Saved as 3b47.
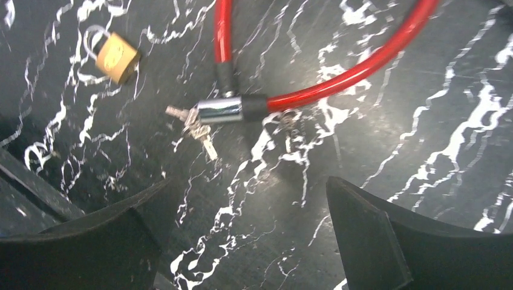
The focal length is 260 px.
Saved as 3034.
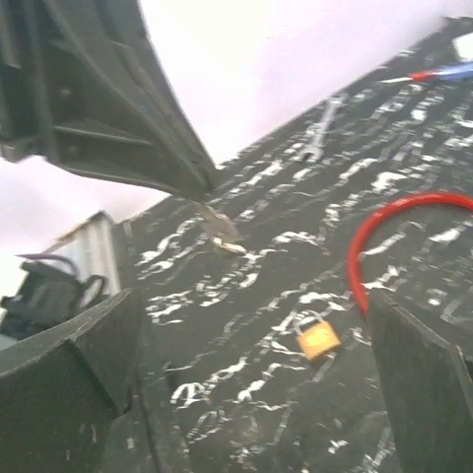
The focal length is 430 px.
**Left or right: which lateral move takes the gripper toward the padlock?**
right

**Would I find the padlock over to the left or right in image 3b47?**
left

